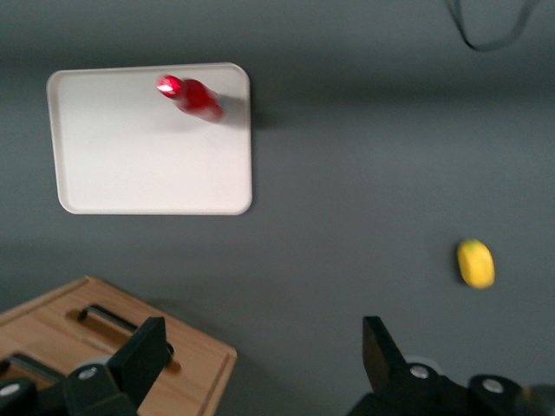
Q1. Which is the longer object end to end, the tray or the yellow lemon?
Options: the tray | the yellow lemon
A1. the tray

Q2. Please work out how wide the tray is.
Options: 27 cm | 16 cm
A2. 27 cm

Q3. Which one is more in the foreground, the coke bottle or the yellow lemon?
Options: the coke bottle | the yellow lemon
A3. the coke bottle

